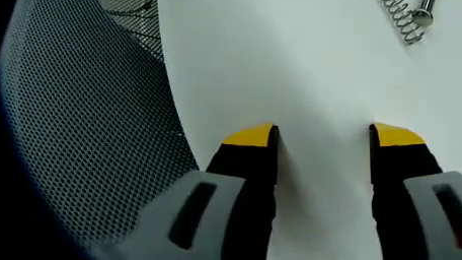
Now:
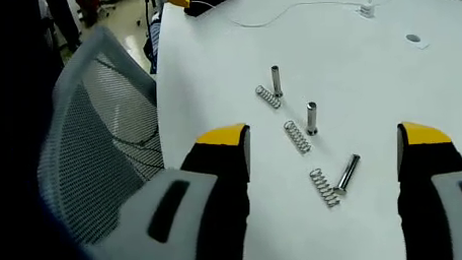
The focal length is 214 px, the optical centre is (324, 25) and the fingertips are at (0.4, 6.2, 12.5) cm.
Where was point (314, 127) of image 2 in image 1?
out of view
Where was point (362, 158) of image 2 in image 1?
out of view
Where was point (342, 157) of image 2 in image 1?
out of view
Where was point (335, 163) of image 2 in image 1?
out of view
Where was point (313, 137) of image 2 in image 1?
out of view
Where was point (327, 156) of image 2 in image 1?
out of view
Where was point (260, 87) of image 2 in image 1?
out of view
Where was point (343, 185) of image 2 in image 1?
[428, 7]
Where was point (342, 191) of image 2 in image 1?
[427, 17]
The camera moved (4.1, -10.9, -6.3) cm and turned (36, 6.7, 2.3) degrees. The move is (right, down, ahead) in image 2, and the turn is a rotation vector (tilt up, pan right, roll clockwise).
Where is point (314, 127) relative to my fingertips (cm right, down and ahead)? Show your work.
Match in image 1: out of view, so can't triangulate
Depth ≈ 27.1 cm
Right of the camera ≈ -1.4 cm
Down from the camera ≈ 14.0 cm
Offset = (right, down, depth) - fingertips = (-1.4, 14.0, 27.1) - (0.4, 6.2, 12.5) = (-1.8, 7.8, 14.6) cm
Between the fingers? no
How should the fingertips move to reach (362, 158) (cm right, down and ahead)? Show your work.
Match in image 1: out of view, so can't triangulate
Depth ≈ 24.0 cm
Right of the camera ≈ 4.9 cm
Down from the camera ≈ 17.6 cm
Offset = (right, down, depth) - fingertips = (4.9, 17.6, 24.0) - (0.4, 6.2, 12.5) = (4.5, 11.4, 11.5) cm
Between the fingers? no
